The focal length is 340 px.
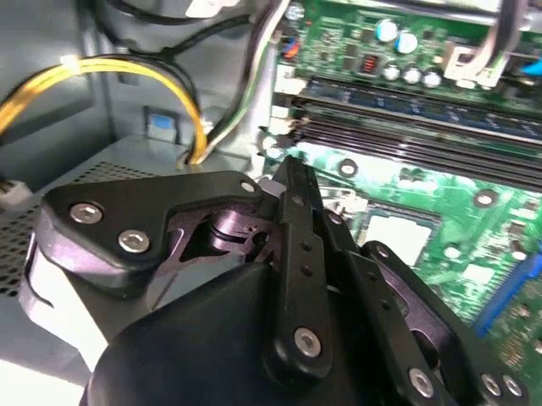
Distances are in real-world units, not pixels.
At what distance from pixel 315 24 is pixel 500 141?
4.09 inches

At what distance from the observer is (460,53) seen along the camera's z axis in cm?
13.0

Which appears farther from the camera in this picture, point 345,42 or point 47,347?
point 345,42

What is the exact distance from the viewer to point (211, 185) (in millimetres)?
103

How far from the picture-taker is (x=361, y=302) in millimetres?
83

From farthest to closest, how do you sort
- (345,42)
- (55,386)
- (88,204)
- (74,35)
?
1. (74,35)
2. (345,42)
3. (55,386)
4. (88,204)

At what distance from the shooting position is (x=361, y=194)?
195 mm

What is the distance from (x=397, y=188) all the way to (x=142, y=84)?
16.4 centimetres

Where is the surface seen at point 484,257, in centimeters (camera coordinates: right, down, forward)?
(12.9, 3.4, 19.9)

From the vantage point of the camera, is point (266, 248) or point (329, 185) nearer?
point (266, 248)

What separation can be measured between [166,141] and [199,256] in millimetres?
135

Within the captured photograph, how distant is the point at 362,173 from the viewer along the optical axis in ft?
0.63

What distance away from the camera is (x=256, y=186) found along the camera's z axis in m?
0.12

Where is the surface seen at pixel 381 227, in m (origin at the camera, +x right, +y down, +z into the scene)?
(0.066, 0.016, 0.200)

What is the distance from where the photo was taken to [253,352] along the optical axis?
0.06m

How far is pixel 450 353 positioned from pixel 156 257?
81 millimetres

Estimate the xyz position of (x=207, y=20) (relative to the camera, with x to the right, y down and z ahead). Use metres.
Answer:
(-0.033, -0.095, 0.175)

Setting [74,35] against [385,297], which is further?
[74,35]

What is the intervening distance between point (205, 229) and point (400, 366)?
7.1 centimetres

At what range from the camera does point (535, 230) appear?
7.19 inches

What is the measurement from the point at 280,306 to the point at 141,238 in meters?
0.03

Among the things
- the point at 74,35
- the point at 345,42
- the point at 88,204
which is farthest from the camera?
the point at 74,35

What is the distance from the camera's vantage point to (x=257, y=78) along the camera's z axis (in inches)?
6.88
